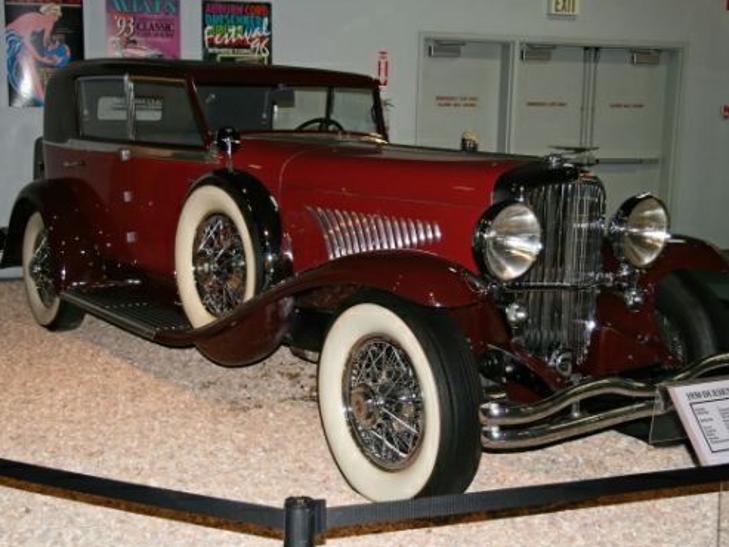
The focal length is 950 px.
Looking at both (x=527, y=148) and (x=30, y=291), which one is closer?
(x=30, y=291)

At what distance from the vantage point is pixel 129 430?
14.2 feet

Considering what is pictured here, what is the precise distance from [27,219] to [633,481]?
4592 mm

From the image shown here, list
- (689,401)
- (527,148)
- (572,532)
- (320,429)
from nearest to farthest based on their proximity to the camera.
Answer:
(689,401)
(572,532)
(320,429)
(527,148)

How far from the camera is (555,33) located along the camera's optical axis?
922 centimetres

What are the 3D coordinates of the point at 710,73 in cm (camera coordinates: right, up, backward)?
(356, 206, -984)

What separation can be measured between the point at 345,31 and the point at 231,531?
5983 millimetres

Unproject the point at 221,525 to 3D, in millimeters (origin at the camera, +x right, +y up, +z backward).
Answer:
(-519, -912, -3454)

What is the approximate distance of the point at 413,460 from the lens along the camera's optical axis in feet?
10.9

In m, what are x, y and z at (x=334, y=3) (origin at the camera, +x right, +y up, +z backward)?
(-0.26, 2.40, -8.48)

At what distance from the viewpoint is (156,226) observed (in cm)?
514

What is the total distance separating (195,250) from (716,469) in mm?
2719

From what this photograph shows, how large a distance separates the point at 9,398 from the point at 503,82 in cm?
607

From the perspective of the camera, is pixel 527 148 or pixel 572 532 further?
pixel 527 148

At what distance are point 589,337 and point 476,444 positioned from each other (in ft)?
2.95

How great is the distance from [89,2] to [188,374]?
3.99m

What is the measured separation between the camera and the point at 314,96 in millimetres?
5374

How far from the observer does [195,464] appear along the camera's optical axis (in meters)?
3.94

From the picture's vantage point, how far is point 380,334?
3415 mm

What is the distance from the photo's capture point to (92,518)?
349cm

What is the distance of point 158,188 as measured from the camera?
5.08 meters

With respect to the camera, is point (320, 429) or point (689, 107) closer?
point (320, 429)

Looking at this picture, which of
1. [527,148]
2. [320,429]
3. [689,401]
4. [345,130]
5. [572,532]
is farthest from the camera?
[527,148]
